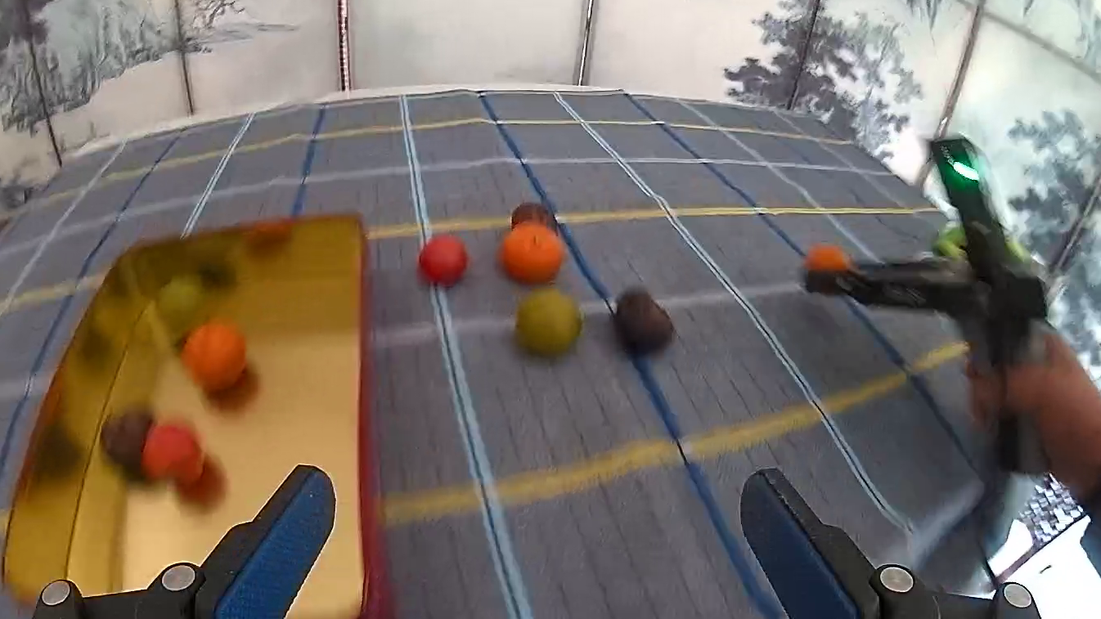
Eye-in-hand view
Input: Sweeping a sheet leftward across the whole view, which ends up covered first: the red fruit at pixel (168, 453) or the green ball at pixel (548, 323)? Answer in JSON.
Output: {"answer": "the green ball"}
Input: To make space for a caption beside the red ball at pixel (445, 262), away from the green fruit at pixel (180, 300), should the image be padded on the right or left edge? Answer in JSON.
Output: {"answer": "right"}
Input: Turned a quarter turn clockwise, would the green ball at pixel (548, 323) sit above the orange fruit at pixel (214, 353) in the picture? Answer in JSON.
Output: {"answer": "no"}
